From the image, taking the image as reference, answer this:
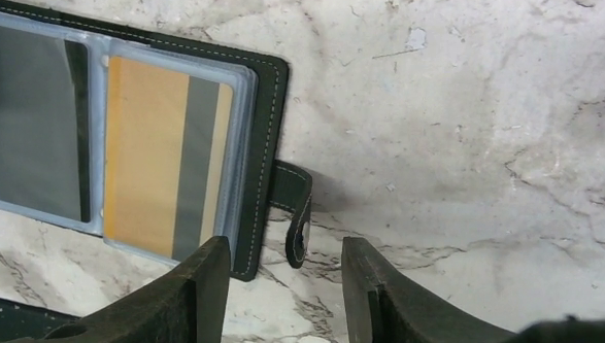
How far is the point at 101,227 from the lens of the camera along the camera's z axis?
21.6 centimetres

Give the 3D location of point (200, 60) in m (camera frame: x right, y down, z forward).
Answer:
(-0.041, -0.044, 0.181)

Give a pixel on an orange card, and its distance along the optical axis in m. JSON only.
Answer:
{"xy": [144, 158], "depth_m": 0.192}

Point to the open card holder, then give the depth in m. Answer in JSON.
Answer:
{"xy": [265, 137], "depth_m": 0.187}

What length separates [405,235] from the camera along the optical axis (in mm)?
189

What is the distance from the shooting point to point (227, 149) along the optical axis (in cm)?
18.4

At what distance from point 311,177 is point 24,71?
0.442 feet

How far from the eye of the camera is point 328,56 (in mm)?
174

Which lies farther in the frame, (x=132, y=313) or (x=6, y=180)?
(x=6, y=180)

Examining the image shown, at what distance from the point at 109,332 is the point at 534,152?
157mm

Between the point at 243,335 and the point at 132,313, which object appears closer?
the point at 132,313

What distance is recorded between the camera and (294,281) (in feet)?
0.686

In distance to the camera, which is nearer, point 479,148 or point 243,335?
point 479,148

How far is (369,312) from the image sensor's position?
0.101 metres

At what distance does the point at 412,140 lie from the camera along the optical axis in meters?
0.177

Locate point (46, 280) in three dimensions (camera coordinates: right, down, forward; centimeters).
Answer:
(-14.3, 6.1, 24.7)

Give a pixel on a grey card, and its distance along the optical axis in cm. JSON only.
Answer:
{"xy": [27, 116], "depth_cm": 20.4}

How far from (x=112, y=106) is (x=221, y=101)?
0.048 meters

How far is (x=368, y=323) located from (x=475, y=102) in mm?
102

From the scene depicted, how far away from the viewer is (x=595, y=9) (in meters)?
0.149
